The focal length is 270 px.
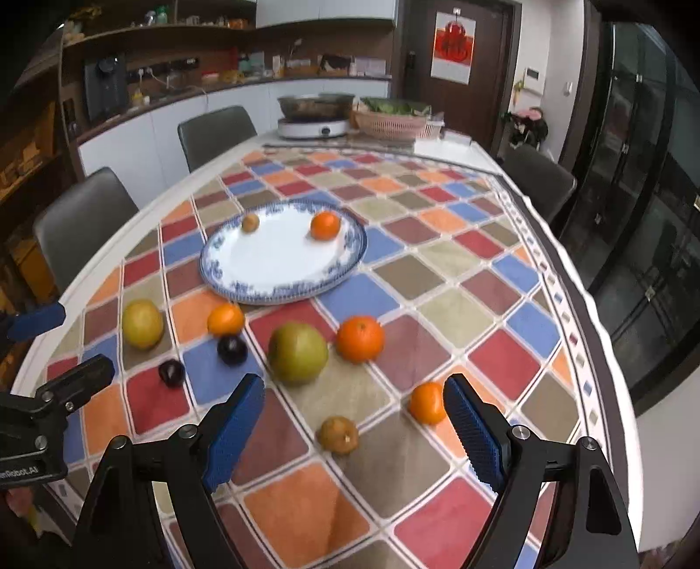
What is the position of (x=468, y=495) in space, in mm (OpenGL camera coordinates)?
(88, -149, -154)

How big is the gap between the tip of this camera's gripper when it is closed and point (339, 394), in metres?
0.10

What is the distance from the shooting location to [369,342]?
0.716 ft

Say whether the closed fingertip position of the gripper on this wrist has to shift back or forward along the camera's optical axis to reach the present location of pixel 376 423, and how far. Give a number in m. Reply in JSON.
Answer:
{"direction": "forward", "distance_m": 0.068}

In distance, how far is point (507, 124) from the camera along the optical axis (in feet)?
5.23

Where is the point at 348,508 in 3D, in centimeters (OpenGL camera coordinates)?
(-0.4, -14.6, -15.0)

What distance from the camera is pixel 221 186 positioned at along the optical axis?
1.634ft

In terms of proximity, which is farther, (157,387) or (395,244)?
(395,244)

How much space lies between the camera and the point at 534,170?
24.03 inches

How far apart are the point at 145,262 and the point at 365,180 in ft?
1.43

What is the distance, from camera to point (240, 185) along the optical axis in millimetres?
497

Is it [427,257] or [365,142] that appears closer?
[427,257]

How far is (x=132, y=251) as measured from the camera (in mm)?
341

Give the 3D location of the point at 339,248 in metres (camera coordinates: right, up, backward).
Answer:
(-0.018, 0.068, -0.338)

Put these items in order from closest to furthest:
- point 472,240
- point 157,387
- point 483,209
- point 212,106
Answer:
point 157,387 < point 472,240 < point 483,209 < point 212,106

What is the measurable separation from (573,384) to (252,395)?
12.45 inches

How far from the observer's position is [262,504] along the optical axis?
14.6cm

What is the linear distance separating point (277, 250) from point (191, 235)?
168mm

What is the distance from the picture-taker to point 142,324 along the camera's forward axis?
20.4 centimetres

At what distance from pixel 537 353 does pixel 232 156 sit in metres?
0.85

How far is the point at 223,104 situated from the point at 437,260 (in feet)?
5.15

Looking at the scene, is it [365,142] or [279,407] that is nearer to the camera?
[279,407]

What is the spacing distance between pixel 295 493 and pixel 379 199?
445 millimetres

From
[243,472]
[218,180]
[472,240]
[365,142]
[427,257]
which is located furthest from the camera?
[365,142]

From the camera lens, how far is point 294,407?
203 mm

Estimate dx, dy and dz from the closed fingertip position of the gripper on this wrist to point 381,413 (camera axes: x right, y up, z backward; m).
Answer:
(0.021, -0.054, -0.075)

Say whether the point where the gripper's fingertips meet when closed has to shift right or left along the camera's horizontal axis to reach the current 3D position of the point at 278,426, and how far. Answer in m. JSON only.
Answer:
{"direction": "left", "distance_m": 0.060}
